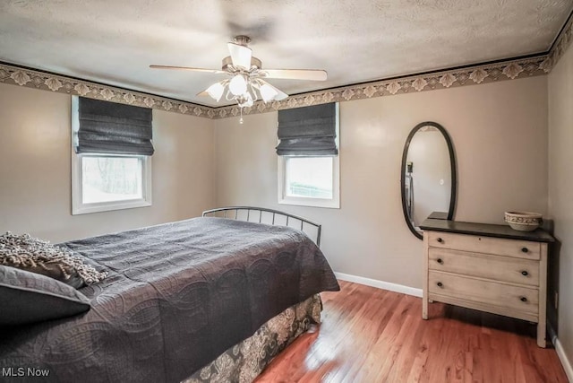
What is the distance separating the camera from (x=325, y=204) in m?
3.82

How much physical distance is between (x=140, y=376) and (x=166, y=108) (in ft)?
11.8

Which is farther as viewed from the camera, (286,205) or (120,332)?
(286,205)

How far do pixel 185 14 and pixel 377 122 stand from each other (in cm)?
223

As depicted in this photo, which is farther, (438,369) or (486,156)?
(486,156)

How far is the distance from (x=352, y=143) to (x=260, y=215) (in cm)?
148

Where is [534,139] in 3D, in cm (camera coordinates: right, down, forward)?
(214, -45, 264)

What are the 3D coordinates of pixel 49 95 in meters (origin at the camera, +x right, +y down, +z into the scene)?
(-2.38, -0.96, 3.08)

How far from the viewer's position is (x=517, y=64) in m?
2.70

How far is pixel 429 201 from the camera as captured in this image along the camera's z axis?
123 inches

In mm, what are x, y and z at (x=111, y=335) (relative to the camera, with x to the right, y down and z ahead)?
(-695, 573, 1218)

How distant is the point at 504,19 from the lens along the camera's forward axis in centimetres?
203

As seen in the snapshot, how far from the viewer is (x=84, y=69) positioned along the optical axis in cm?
301

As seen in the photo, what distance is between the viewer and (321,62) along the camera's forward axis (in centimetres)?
282

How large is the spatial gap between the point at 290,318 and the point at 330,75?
2.40 meters

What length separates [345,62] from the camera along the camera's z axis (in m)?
2.83

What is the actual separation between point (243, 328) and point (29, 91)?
3.06 meters

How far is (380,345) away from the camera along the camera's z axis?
2.32 meters

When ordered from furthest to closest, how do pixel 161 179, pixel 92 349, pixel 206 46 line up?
pixel 161 179 → pixel 206 46 → pixel 92 349

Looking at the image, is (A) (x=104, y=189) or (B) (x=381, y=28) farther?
(A) (x=104, y=189)

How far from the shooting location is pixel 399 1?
5.93 ft

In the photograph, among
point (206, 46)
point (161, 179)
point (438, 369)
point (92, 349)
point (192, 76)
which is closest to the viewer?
point (92, 349)

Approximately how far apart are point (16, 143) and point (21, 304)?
2.58m
